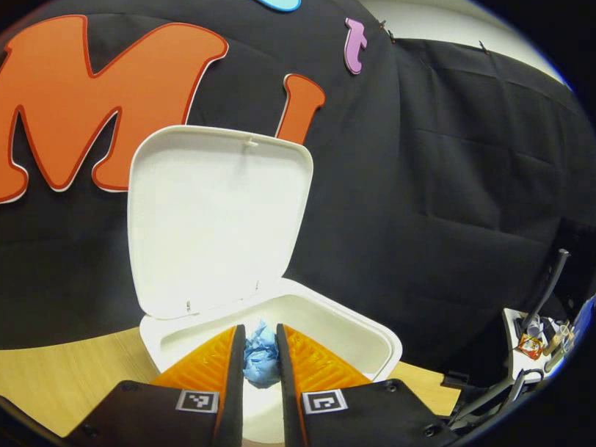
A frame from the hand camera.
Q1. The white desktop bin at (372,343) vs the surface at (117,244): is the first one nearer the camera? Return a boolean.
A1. true

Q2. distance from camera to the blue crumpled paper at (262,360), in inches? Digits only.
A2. 4.3

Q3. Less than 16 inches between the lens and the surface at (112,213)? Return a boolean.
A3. true

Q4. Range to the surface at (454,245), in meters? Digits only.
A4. 0.744

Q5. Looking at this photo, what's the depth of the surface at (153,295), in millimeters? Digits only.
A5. 172

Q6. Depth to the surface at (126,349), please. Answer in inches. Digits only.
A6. 11.5

